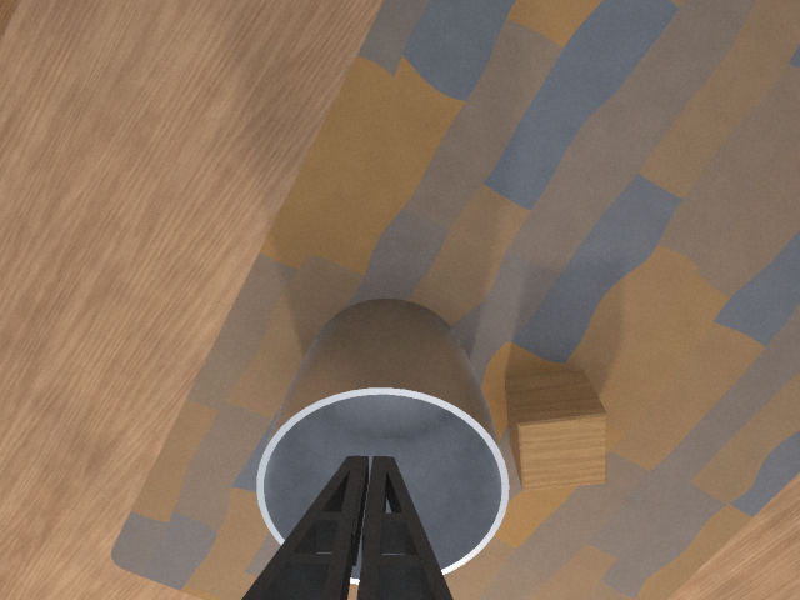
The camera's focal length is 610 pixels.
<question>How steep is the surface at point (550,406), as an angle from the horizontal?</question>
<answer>90°</answer>
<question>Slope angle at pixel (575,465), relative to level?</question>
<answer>0°</answer>
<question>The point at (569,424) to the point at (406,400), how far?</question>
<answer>106 mm</answer>
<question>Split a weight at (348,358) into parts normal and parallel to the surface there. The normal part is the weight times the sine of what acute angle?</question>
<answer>3°</answer>
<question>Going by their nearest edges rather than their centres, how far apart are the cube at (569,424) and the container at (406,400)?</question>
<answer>20 mm</answer>
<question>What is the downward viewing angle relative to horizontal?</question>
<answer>66°</answer>
